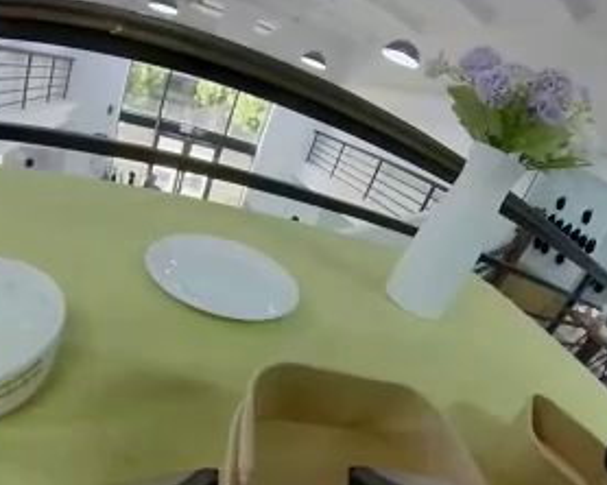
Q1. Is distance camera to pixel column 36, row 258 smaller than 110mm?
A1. No.

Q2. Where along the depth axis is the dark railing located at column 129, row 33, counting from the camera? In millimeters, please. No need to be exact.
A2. 473

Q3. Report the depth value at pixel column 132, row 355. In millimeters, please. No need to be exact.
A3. 183

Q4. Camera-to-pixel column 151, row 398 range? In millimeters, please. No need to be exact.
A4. 160

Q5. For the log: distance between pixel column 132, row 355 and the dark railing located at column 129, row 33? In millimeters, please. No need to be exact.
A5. 537

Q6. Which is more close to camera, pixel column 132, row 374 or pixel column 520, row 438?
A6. pixel column 132, row 374

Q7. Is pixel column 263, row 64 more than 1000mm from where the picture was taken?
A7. No.

